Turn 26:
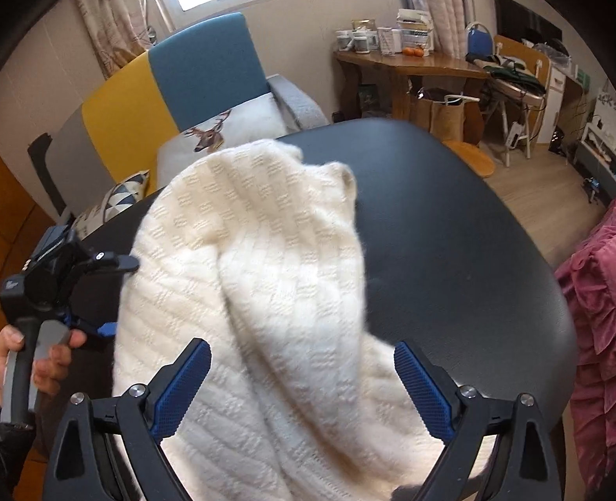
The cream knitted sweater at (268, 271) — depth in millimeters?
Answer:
190 mm
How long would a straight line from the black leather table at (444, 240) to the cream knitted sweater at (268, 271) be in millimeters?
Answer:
176 mm
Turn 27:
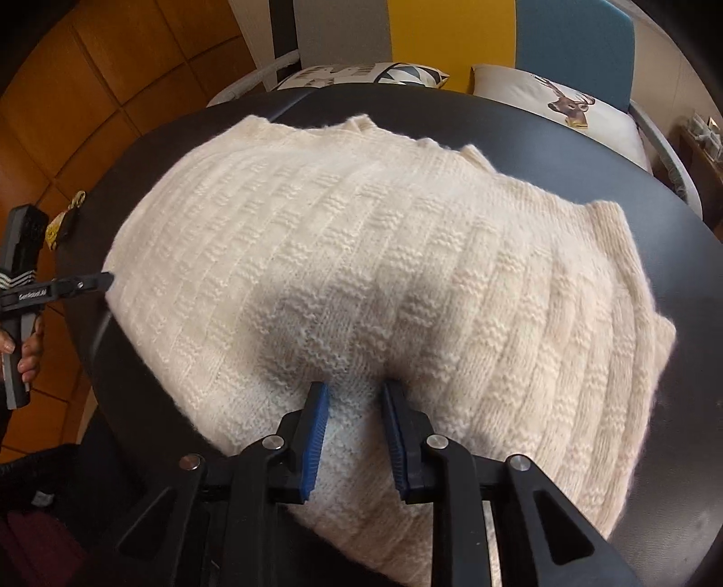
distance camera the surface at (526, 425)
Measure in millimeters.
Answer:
101 mm
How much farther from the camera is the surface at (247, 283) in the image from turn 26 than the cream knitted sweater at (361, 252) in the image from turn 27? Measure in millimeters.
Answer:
39 mm
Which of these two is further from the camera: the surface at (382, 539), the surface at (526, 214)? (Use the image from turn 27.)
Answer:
the surface at (526, 214)
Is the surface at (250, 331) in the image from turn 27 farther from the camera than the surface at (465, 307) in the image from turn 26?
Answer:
nope
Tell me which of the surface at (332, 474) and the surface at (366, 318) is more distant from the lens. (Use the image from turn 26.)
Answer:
the surface at (366, 318)
